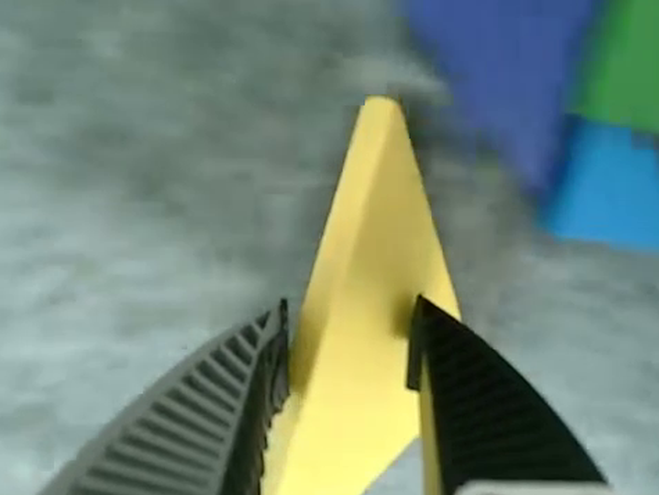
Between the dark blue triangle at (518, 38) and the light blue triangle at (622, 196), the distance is 4.2 cm.
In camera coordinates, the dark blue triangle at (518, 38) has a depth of 10.8 cm.
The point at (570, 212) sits 12.6 cm from the camera.
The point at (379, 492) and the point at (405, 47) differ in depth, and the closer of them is the point at (405, 47).
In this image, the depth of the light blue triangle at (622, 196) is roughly 12.6 cm.
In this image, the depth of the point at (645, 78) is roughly 10.9 cm.
